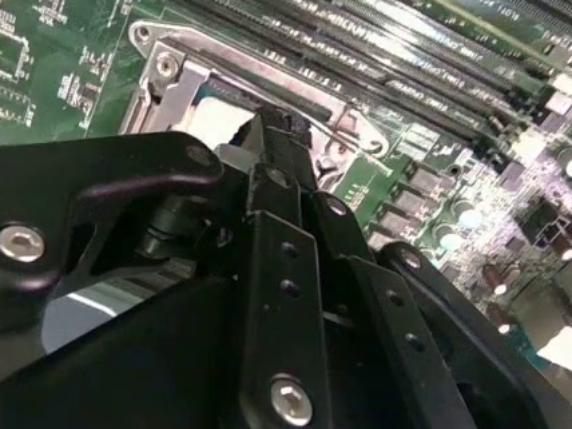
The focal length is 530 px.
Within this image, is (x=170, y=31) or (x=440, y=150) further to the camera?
(x=440, y=150)

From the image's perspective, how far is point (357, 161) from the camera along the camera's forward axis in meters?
0.204

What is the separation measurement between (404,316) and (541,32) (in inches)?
5.19

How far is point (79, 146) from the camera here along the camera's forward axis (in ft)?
0.294

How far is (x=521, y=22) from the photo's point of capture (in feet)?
0.578

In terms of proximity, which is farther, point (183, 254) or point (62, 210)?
point (183, 254)

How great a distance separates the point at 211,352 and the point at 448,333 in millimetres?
54

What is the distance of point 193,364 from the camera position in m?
0.070

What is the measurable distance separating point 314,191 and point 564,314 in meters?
0.137

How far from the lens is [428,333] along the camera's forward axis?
0.092m

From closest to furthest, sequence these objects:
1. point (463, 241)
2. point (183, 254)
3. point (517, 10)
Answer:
point (183, 254), point (517, 10), point (463, 241)

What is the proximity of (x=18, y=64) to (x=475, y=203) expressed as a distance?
0.182 meters

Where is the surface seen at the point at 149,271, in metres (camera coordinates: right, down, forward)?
(-0.028, 0.012, 0.107)

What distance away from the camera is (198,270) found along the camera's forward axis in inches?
4.24

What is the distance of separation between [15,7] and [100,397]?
0.164 m

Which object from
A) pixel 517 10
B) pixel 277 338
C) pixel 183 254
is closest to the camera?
pixel 277 338

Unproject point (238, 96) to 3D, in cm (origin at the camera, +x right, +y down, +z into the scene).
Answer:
(-1.7, -4.2, 18.6)

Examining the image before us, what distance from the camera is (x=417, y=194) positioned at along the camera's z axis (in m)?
0.206

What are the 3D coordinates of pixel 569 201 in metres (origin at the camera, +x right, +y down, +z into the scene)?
(0.108, -0.005, 0.213)

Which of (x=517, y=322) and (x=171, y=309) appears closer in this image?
(x=171, y=309)

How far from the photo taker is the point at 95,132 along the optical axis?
0.198 m

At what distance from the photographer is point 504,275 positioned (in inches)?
9.06

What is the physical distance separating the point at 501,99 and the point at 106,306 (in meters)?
0.180
